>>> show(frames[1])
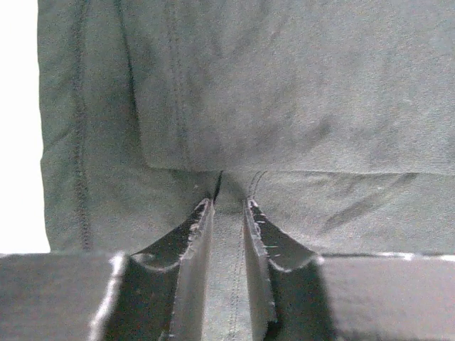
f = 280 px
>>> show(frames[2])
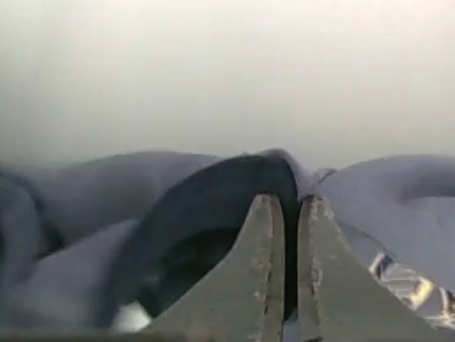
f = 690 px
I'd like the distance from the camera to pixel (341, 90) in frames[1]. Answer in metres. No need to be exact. 0.13m.
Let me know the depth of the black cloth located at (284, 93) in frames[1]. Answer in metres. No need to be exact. 0.13m.
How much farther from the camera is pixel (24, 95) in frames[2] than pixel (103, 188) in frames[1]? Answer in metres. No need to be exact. 0.35m.
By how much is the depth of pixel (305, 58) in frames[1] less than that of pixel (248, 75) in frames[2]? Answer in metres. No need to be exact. 0.40m.
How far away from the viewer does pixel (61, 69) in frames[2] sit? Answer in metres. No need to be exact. 0.50m.
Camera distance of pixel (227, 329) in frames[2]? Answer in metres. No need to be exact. 0.08m.
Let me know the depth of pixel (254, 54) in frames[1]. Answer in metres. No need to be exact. 0.13m.
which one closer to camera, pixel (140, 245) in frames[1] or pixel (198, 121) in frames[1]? Pixel (198, 121) in frames[1].
